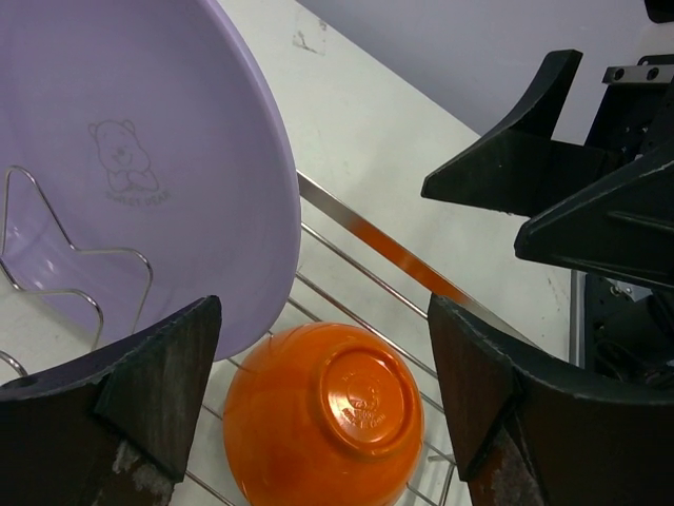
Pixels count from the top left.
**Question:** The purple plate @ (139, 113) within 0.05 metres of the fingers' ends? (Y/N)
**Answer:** N.

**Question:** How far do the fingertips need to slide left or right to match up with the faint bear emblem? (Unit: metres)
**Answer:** Left: 0.089 metres.

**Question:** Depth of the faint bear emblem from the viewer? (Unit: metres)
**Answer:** 0.180 metres.

